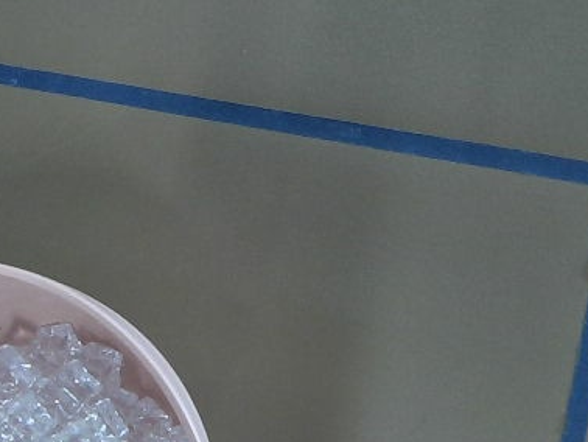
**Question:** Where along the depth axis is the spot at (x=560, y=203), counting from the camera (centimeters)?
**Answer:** 33.0cm

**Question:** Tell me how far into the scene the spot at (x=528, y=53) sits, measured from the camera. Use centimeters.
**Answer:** 33.2cm

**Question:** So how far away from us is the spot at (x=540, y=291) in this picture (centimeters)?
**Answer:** 32.9cm

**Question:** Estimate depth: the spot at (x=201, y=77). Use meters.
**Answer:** 0.344m

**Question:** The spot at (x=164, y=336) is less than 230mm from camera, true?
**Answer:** No

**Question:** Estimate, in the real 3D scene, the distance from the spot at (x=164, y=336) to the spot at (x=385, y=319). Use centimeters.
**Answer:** 10.5cm

